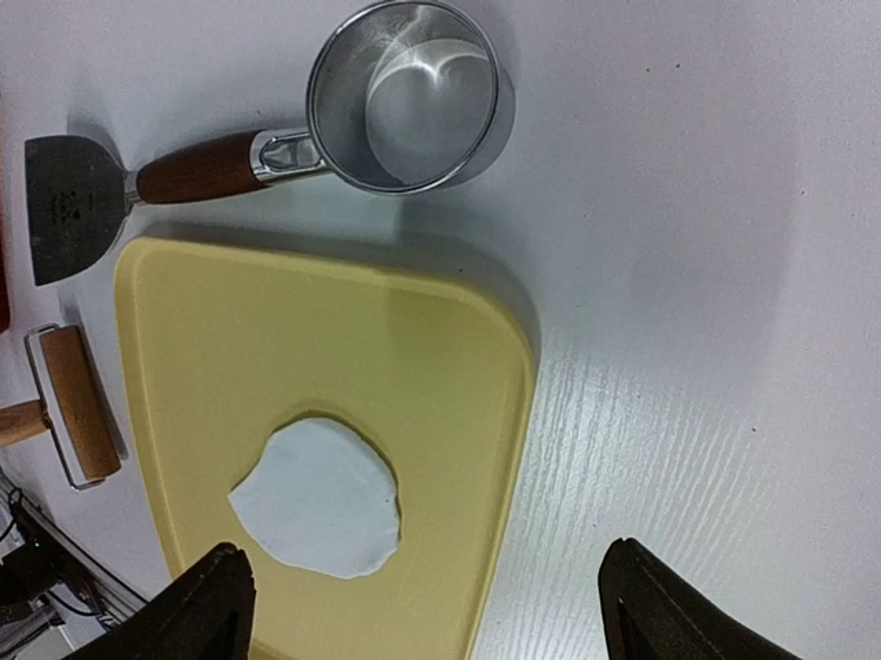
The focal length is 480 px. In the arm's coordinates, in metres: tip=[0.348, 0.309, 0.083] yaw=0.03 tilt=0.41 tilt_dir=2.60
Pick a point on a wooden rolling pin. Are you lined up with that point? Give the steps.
Wooden rolling pin: at (72, 422)
Spot straight below the gripper: (513, 419)
Gap right in the image ≈ -0.269 m
Gap up in the image ≈ -0.043 m
Image right, in the arm's axes = (cos(yaw), sin(yaw)) = (cos(0.03), sin(0.03)) = (1.000, 0.030)
Image up, in the arm's axes = (-sin(yaw), cos(yaw)) = (-0.030, 1.000)
Move = gap right × image right + gap up × image up = -0.269 × (1.000, 0.030) + (-0.043) × (-0.030, 1.000) = (-0.268, -0.051) m
New position = tip + move = (0.348, 0.309) + (-0.268, -0.051) = (0.080, 0.258) m
Length of the move = √((-0.268)² + (-0.051)²) = 0.273 m
Lined up (within 0.02 m)? 0.273 ≥ 0.02, so no
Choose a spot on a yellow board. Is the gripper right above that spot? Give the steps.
Yellow board: at (242, 343)
Spot straight below the gripper: (513, 419)
Gap right in the image ≈ -0.124 m
Gap up in the image ≈ 0.018 m
Image right, in the arm's axes = (cos(yaw), sin(yaw)) = (cos(0.03), sin(0.03)) = (1.000, 0.030)
Image up, in the arm's axes = (-sin(yaw), cos(yaw)) = (-0.030, 1.000)
Move = gap right × image right + gap up × image up = -0.124 × (1.000, 0.030) + 0.018 × (-0.030, 1.000) = (-0.125, 0.014) m
New position = tip + move = (0.348, 0.309) + (-0.125, 0.014) = (0.223, 0.323) m
Length of the move = √((-0.125)² + 0.014²) = 0.126 m
Lined up (within 0.02 m)? 0.126 ≥ 0.02, so no
